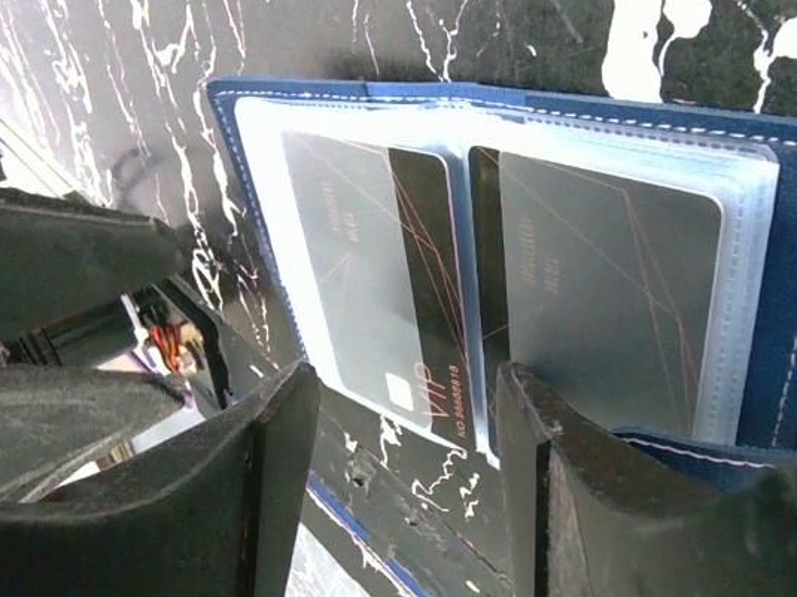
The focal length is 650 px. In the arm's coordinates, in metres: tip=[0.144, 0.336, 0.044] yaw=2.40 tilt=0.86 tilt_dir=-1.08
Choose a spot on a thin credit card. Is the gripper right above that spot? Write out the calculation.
Thin credit card: at (595, 240)
Spot straight below the gripper: (455, 342)
Offset right in the picture ≈ 0.032 m
Offset up in the picture ≈ 0.041 m
Picture right, in the arm's axes = (cos(yaw), sin(yaw)) = (cos(2.40), sin(2.40)) = (-0.737, 0.675)
Picture up, in the arm's axes = (-sin(yaw), cos(yaw)) = (-0.675, -0.737)
Move = offset right × picture right + offset up × picture up = 0.032 × (-0.737, 0.675) + 0.041 × (-0.675, -0.737) = (-0.051, -0.009) m
New position = tip + move = (0.144, 0.336) + (-0.051, -0.009) = (0.093, 0.327) m
Distance to move = √((-0.051)² + (-0.009)²) = 0.052 m
Lined up (within 0.02 m)? 0.052 ≥ 0.02, so no
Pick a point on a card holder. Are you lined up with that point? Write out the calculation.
Card holder: at (414, 127)
Spot straight below the gripper: (455, 342)
Offset right in the picture ≈ -0.014 m
Offset up in the picture ≈ 0.051 m
Picture right, in the arm's axes = (cos(yaw), sin(yaw)) = (cos(2.40), sin(2.40)) = (-0.737, 0.675)
Picture up, in the arm's axes = (-sin(yaw), cos(yaw)) = (-0.675, -0.737)
Move = offset right × picture right + offset up × picture up = -0.014 × (-0.737, 0.675) + 0.051 × (-0.675, -0.737) = (-0.024, -0.047) m
New position = tip + move = (0.144, 0.336) + (-0.024, -0.047) = (0.120, 0.289) m
Distance to move = √((-0.024)² + (-0.047)²) = 0.053 m
Lined up (within 0.02 m)? 0.053 ≥ 0.02, so no
